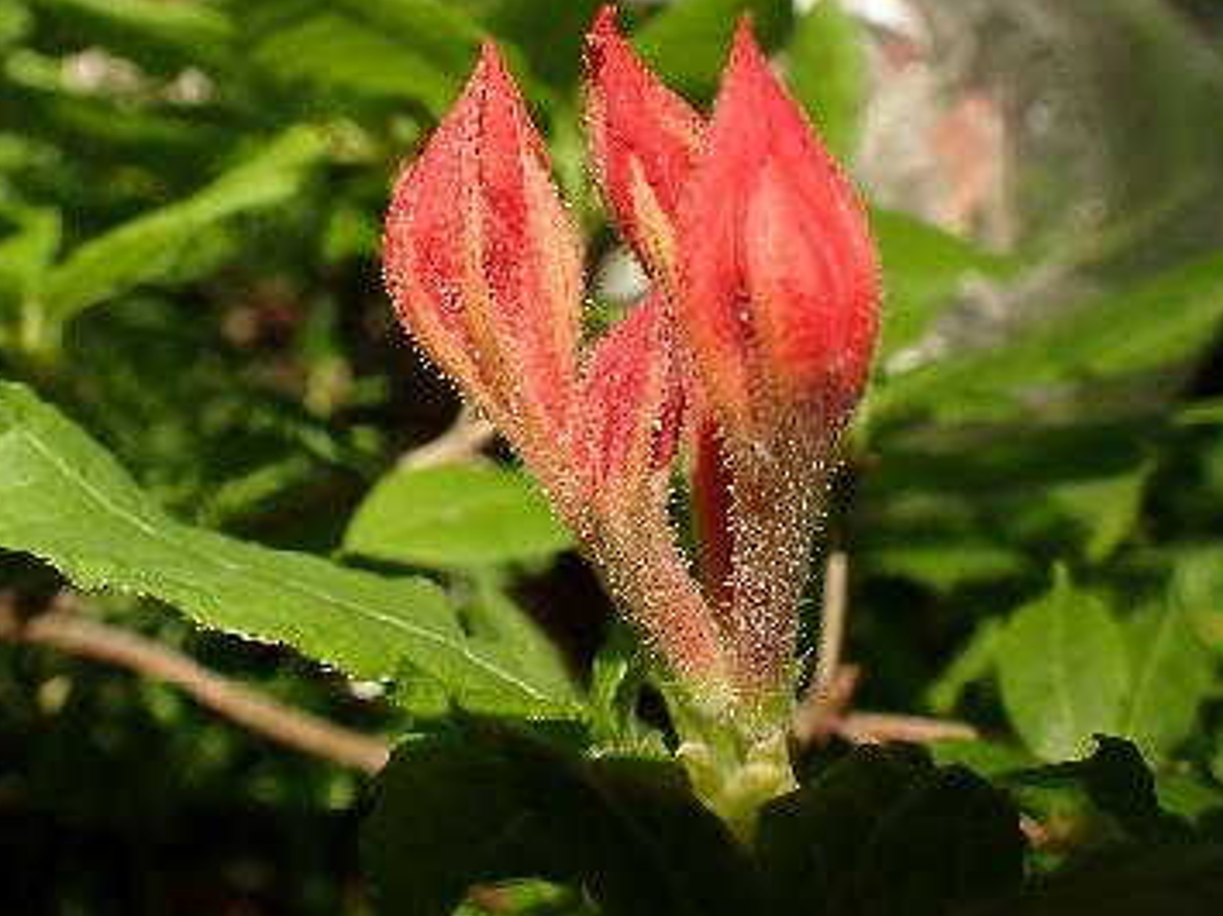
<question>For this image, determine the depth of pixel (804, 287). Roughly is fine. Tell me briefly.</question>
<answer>About 13 cm from the camera.</answer>
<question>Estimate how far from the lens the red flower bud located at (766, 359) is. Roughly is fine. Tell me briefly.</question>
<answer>14 cm.</answer>
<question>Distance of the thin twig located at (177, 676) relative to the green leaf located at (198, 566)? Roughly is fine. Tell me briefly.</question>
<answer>My estimate is 6 cm.</answer>
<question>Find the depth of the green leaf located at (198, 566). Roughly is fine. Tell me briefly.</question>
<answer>I'd say 15 cm.</answer>
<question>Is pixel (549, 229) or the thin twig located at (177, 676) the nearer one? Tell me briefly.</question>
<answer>Pixel (549, 229) is nearer the lens.</answer>
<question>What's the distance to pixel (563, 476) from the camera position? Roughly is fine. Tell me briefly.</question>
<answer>Around 15 cm.</answer>
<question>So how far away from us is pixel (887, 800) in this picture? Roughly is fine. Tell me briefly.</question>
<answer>Looks like 14 cm.</answer>
